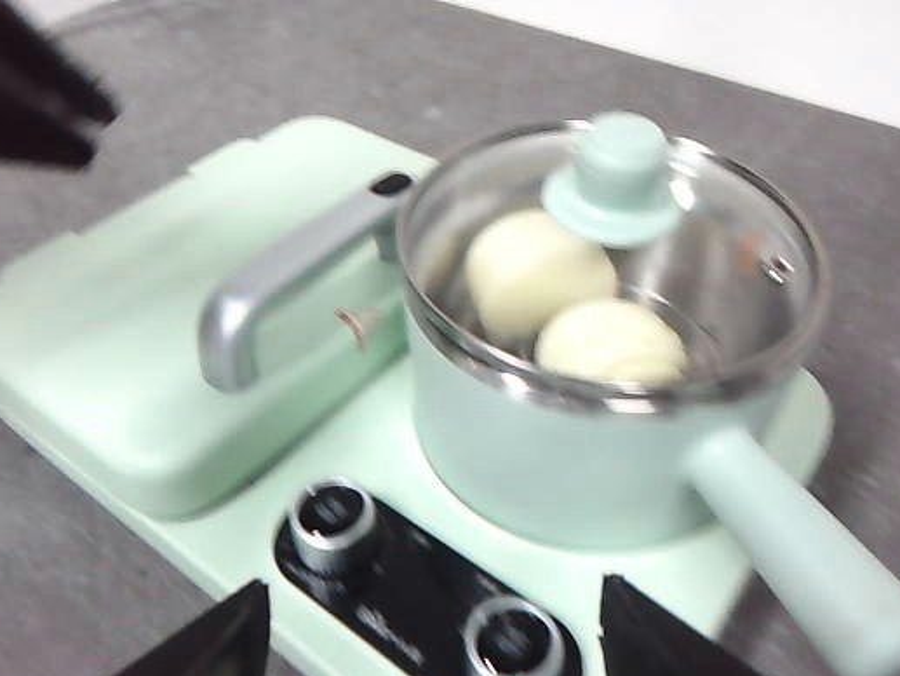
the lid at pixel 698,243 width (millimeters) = 102
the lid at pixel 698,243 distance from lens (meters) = 0.333
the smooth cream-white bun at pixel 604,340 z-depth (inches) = 11.7
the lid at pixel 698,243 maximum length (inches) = 6.1
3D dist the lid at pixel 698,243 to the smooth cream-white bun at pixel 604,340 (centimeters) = 7.5
